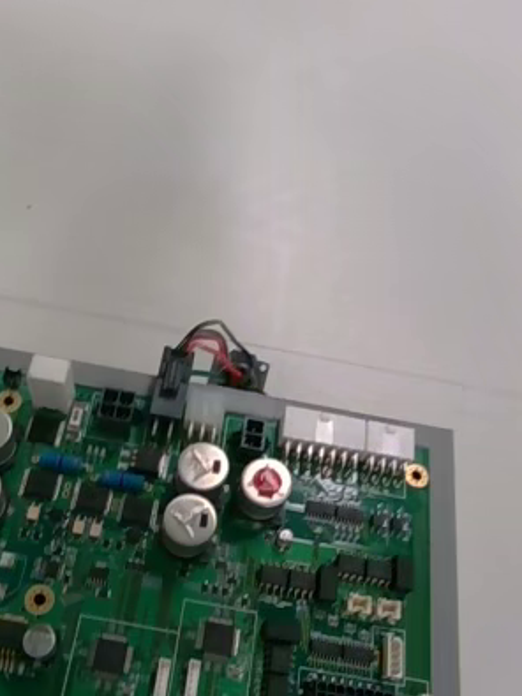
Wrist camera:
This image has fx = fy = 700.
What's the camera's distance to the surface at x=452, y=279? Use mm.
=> Roughly 528mm
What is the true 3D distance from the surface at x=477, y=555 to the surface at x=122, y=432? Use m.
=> Roughly 0.248m
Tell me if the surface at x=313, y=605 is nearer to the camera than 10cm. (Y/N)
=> N
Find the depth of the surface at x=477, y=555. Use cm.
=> Roughly 40.4cm
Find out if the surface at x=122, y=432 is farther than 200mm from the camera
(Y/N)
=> Y
